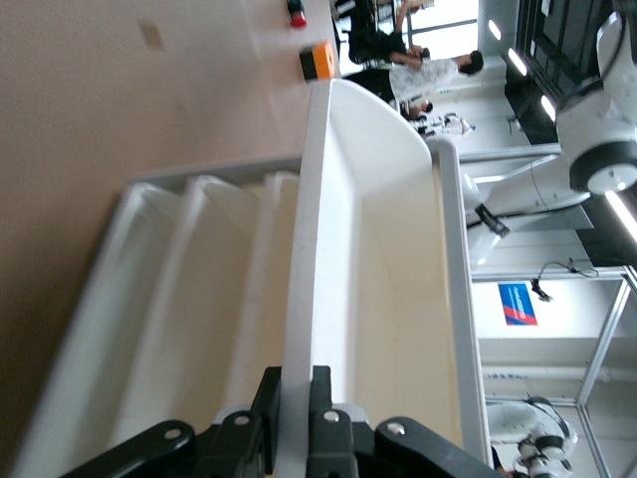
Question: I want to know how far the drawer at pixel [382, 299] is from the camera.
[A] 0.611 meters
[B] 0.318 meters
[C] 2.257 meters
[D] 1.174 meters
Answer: B

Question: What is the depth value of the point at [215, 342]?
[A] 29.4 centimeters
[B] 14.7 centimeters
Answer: A

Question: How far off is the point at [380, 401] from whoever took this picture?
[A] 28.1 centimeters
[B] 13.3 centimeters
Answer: A

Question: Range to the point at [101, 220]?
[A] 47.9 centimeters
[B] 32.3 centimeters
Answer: B

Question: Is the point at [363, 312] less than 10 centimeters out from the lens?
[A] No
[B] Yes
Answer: A

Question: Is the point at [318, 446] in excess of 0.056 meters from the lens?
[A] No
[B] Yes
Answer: B

